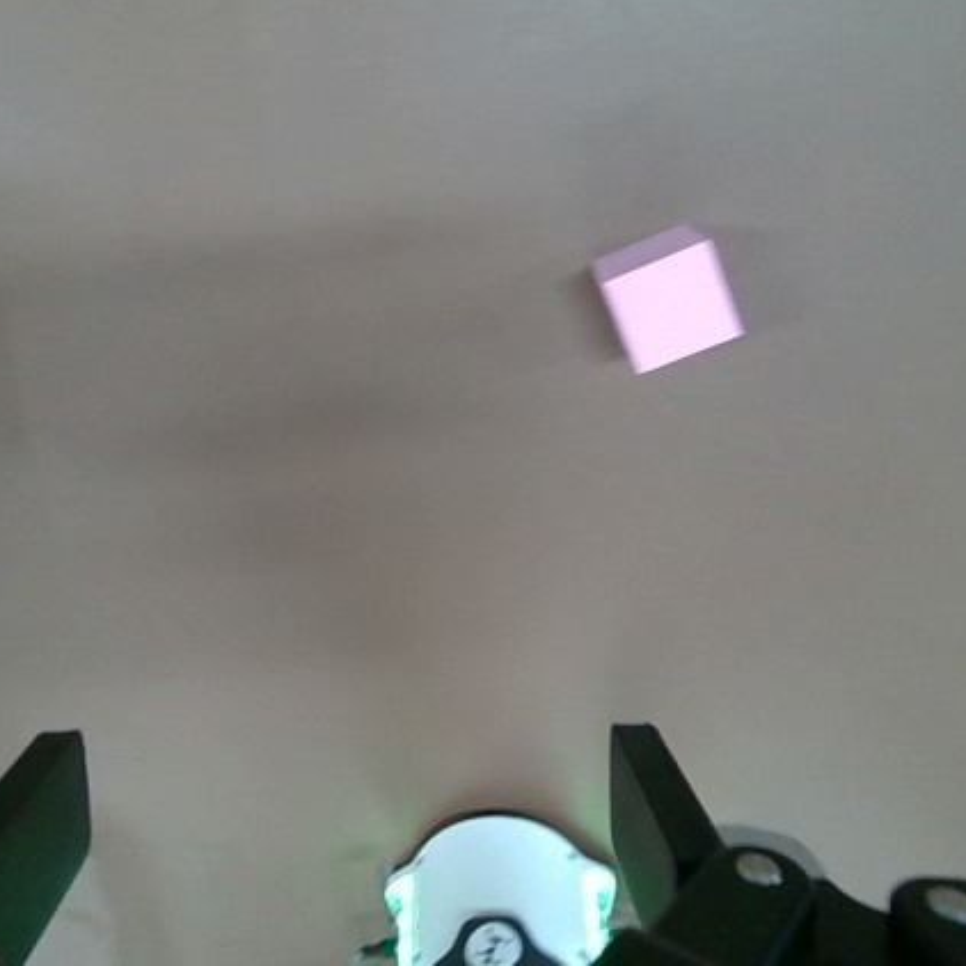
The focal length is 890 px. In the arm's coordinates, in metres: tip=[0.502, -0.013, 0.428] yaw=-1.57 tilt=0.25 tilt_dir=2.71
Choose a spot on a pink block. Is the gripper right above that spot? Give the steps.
Pink block: pixel (664, 289)
Spot straight below the gripper: (455, 287)
Gap right in the image ≈ 0.121 m
Gap up in the image ≈ 0.012 m
Image right, in the arm's axes = (cos(yaw), sin(yaw)) = (cos(-1.57), sin(-1.57)) = (0.001, -1.000)
Image up, in the arm's axes = (-sin(yaw), cos(yaw)) = (1.000, 0.001)
Move = gap right * image right + gap up * image up = 0.121 * (0.001, -1.000) + 0.012 * (1.000, 0.001) = (0.012, -0.121) m
Target = tip + move = (0.502, -0.013) + (0.012, -0.121) = (0.514, -0.134) m
Length of the move = sqrt(0.012^2 + (-0.121)^2) = 0.122 m
Lined up (within 0.02 m)? 0.122 >= 0.02, so no
